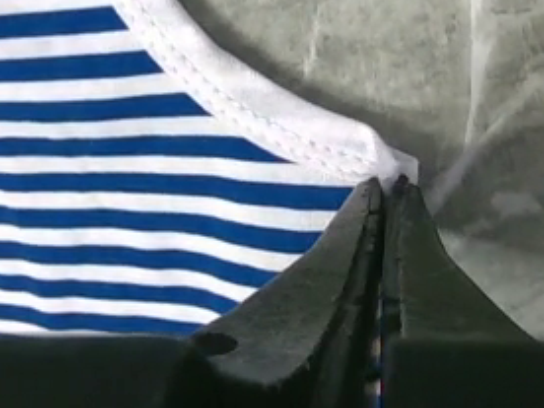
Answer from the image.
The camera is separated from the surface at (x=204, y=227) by 176 mm.
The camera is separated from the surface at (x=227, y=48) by 156 mm.
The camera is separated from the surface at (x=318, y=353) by 74 mm.
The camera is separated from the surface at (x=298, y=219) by 162 mm.
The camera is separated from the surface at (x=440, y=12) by 131 mm.
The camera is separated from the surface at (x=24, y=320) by 221 mm.
